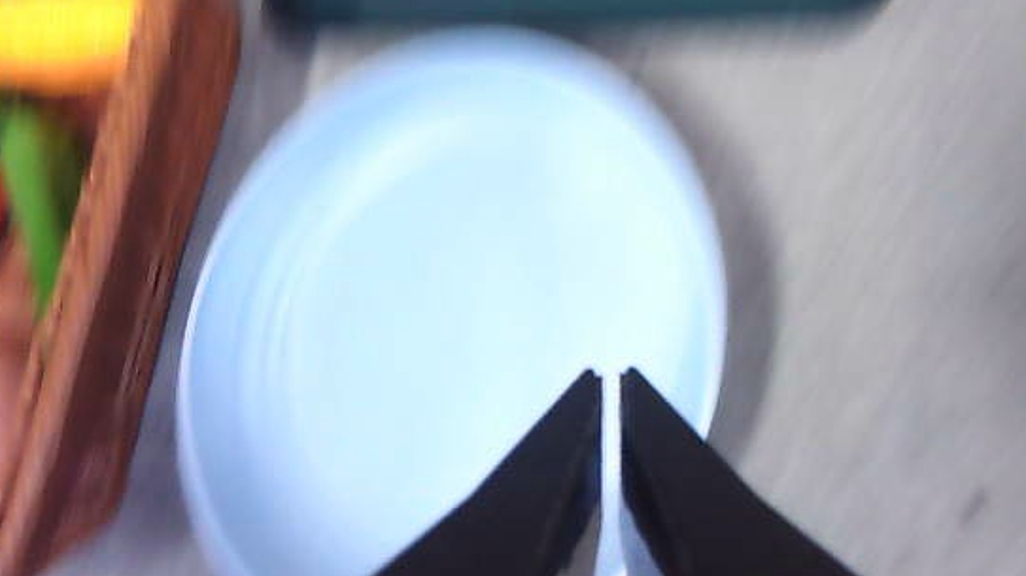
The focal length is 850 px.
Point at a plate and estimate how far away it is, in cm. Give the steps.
Position in the image: (475, 227)
Edges: (179, 416), (693, 170)
Size in the image = √((693 − 179)² + (416 − 170)²) = 570 px
Actual size ≈ 19.4 cm
Distance from the camera = focal length × actual size ÷ size in the image = 850 × 19.4 ÷ 570 = 28.9 cm
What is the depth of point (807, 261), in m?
0.246
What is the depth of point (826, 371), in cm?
23.5
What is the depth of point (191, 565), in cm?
30.7
